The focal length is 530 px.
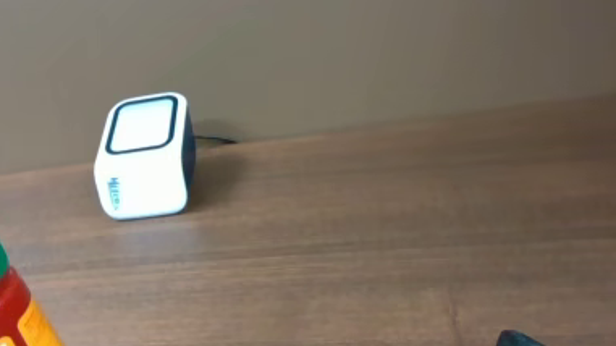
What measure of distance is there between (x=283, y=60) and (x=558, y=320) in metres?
0.374

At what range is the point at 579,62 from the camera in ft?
1.959

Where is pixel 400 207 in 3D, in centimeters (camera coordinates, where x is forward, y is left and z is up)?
(46.9, -7.7, -3.0)

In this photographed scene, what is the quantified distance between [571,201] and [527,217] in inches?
1.61

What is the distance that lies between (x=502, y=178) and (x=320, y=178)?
164mm

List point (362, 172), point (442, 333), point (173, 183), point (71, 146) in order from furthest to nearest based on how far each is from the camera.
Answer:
point (71, 146) > point (362, 172) > point (173, 183) > point (442, 333)

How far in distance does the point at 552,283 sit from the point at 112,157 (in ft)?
1.250

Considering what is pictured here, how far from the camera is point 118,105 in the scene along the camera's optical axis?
54.9 cm

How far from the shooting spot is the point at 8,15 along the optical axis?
552mm

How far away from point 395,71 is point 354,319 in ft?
1.068

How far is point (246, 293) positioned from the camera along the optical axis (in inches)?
15.38

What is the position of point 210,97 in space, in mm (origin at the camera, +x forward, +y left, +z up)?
(606, 115, 88)

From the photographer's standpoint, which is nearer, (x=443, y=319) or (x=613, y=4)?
(x=443, y=319)

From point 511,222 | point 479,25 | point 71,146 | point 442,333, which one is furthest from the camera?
point 71,146

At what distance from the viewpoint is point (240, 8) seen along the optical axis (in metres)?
0.559

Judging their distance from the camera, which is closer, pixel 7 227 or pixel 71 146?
pixel 7 227

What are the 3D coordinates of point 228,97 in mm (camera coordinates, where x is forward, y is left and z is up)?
(606, 94, 88)

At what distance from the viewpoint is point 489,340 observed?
1.089 ft

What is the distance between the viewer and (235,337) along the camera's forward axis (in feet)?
1.159

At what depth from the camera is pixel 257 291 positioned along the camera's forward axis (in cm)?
39.1

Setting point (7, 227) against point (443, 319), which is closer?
point (443, 319)

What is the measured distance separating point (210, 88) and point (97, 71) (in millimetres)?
135

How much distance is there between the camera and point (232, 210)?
497 mm
